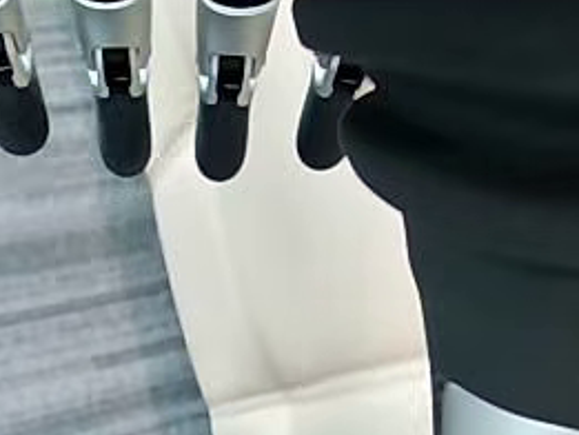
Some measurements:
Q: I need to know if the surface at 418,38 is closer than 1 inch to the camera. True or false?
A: False
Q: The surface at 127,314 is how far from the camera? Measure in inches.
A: 24.0 inches
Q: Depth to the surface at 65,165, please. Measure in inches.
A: 24.8 inches
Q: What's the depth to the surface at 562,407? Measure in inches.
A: 2.7 inches
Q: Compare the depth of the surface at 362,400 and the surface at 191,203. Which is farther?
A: The surface at 191,203
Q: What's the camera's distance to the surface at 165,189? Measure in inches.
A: 21.5 inches
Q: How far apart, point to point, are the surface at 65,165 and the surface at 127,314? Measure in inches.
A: 5.9 inches
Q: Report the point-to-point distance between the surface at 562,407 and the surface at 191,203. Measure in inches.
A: 17.3 inches
